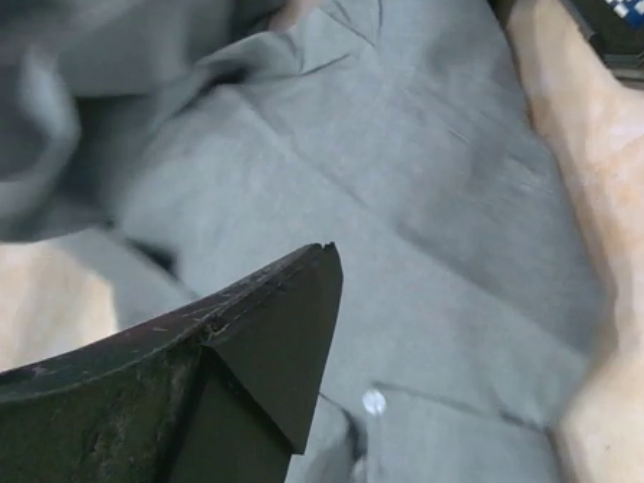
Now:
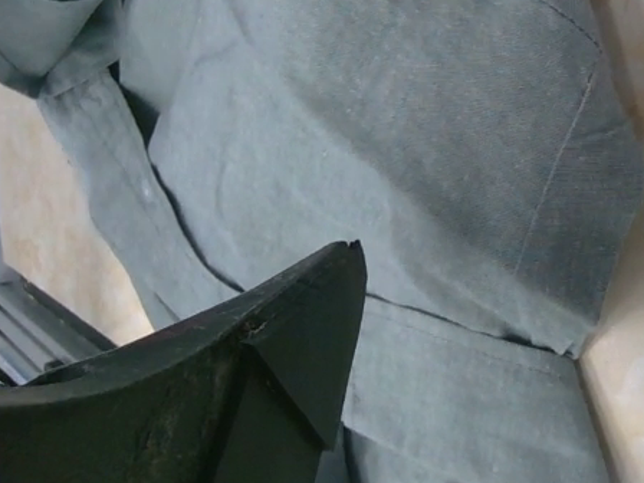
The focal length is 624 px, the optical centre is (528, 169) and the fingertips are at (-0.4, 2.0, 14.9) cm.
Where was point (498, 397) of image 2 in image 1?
[499, 461]
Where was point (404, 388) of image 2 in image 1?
[423, 459]
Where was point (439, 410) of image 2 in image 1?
[451, 473]
